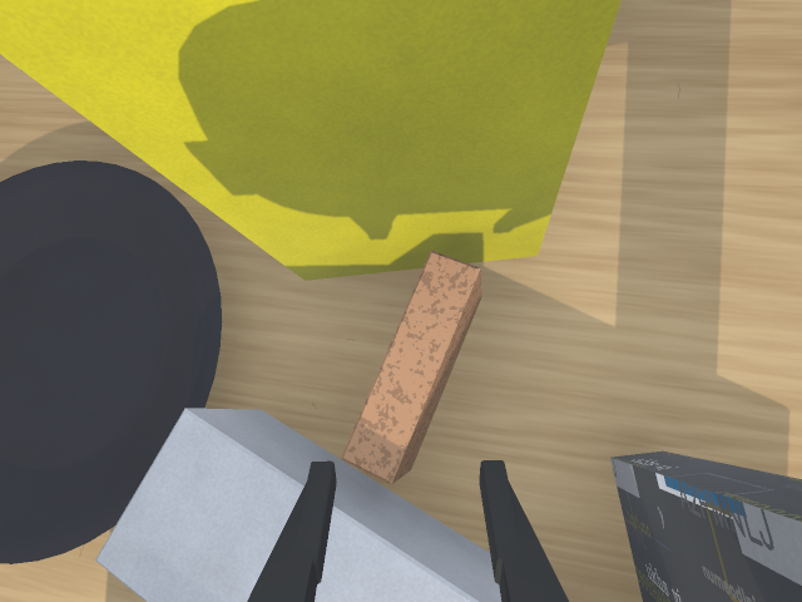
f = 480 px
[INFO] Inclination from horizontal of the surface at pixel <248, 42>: 90°
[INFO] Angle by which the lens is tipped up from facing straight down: 16°
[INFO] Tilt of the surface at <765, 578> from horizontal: 90°
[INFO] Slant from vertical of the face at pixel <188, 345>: 67°
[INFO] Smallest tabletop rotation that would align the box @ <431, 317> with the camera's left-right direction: 66°
